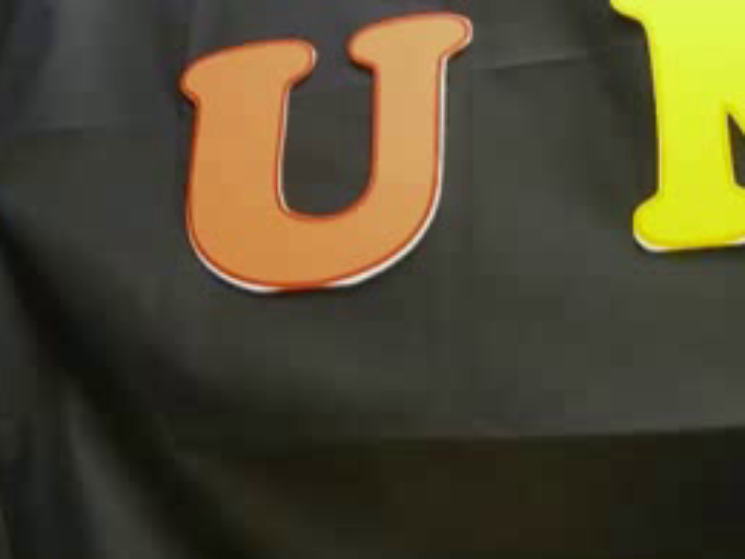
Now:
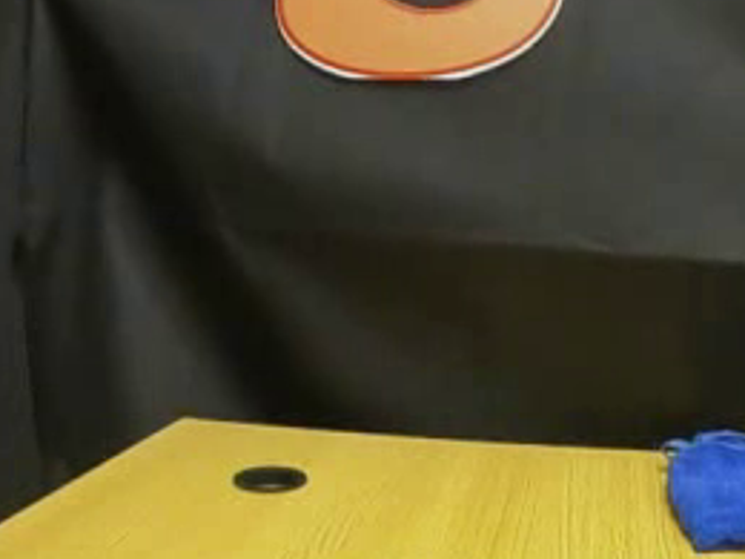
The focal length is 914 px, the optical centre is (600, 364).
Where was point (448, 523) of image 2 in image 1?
out of view
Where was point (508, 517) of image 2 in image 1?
out of view
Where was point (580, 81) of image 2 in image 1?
[466, 271]
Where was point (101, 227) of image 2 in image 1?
[67, 436]
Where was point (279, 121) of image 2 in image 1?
[202, 337]
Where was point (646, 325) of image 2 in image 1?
[555, 496]
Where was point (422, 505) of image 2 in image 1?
out of view
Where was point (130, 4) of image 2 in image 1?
[63, 228]
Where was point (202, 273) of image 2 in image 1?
[158, 475]
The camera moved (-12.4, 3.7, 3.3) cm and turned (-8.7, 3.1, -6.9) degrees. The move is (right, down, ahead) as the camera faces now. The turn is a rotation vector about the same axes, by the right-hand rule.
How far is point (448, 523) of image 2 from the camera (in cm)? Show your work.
Match in image 1: out of view, so can't triangulate
Estimated depth ≈ 56.3 cm
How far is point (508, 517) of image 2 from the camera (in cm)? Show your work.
Match in image 1: out of view, so can't triangulate
Estimated depth ≈ 58.2 cm
